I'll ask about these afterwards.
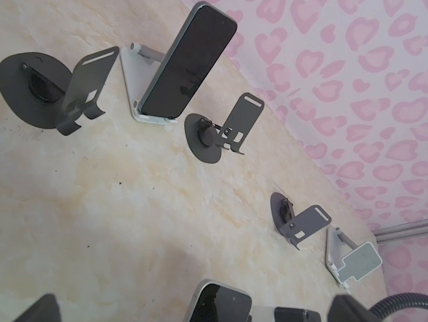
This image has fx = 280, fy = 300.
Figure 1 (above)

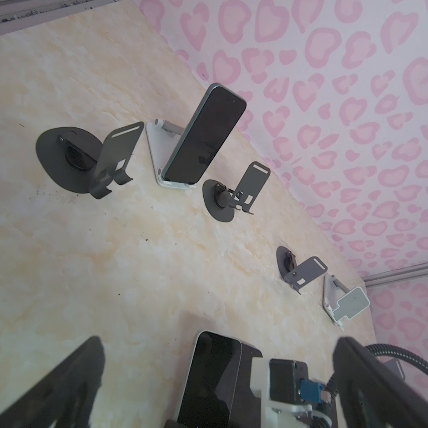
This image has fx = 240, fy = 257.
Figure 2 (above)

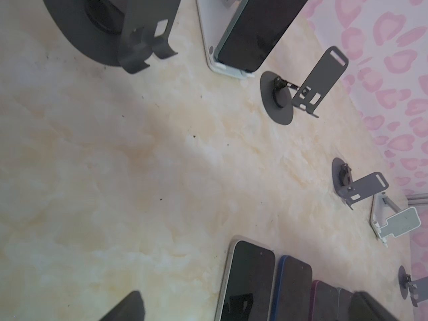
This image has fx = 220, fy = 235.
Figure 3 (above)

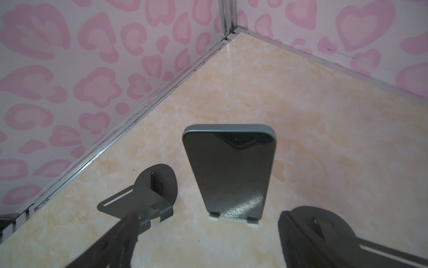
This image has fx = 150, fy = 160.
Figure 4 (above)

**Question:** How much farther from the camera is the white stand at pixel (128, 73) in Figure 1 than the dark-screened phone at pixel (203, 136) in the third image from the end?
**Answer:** 2.0 inches.

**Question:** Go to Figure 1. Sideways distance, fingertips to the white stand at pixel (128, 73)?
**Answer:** 3.3 inches to the left.

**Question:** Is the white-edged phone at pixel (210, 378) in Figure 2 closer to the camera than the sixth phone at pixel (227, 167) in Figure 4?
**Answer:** No.

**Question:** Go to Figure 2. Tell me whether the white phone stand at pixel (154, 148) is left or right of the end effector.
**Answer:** Left.

